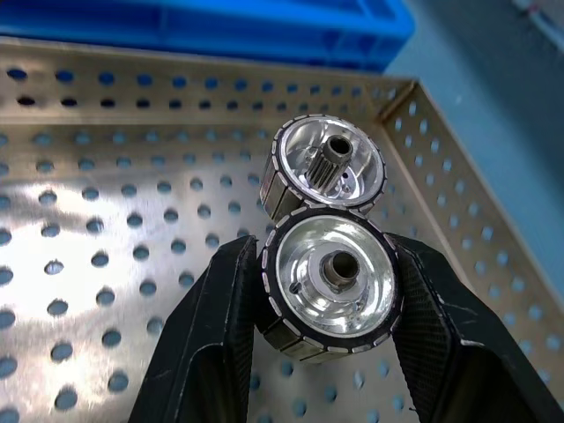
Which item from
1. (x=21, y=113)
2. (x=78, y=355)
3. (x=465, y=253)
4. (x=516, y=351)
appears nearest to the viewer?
(x=516, y=351)

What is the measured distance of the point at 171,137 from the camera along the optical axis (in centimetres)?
16.4

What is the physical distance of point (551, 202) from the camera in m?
0.261

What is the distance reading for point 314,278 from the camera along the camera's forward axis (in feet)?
0.270

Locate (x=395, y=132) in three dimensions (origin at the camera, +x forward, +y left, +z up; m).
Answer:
(0.226, -0.076, 0.053)

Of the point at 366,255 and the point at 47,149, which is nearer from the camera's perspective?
the point at 366,255

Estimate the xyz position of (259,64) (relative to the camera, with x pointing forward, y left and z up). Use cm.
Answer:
(15.7, 0.9, 6.8)

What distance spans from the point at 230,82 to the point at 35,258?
107 mm

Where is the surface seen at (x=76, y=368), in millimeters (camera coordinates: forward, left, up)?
(113, 66, -51)

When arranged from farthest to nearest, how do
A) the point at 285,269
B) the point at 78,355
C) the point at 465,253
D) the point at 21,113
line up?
the point at 465,253 > the point at 21,113 > the point at 78,355 > the point at 285,269

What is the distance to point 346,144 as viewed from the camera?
0.354 feet

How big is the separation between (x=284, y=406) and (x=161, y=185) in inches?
4.05

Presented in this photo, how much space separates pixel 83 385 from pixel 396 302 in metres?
0.102

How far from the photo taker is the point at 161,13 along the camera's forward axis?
0.129 m

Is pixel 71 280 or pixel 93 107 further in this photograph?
pixel 93 107

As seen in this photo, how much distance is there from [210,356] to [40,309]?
88 mm

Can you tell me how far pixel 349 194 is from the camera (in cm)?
10.9

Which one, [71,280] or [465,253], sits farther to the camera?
[465,253]

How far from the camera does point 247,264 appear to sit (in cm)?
8.6

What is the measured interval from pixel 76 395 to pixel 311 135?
0.371 feet

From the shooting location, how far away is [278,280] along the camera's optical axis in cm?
8.2

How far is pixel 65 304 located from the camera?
0.393 feet

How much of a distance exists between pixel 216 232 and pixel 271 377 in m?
0.063
